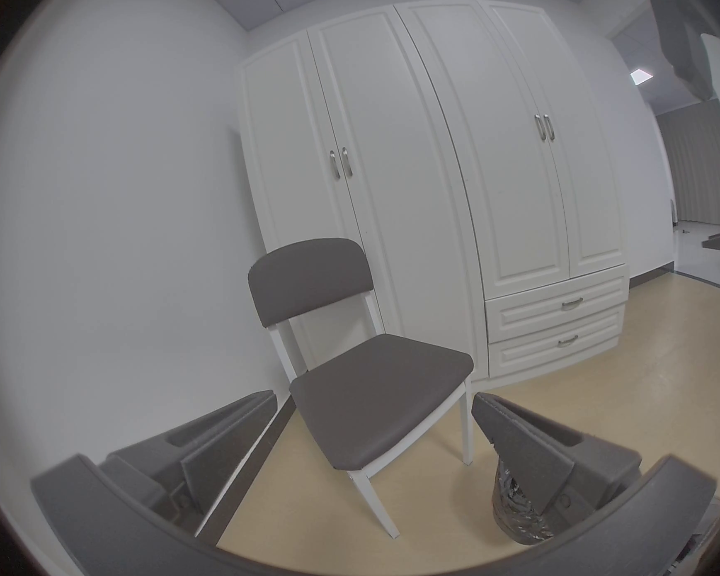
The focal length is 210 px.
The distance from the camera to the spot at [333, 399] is 17.7 in.
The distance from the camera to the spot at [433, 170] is 26.0 in.
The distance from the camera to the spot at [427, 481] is 20.5 in.
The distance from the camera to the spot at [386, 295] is 31.5 in.
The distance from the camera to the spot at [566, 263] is 24.7 in.
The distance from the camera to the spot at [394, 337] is 26.8 in.
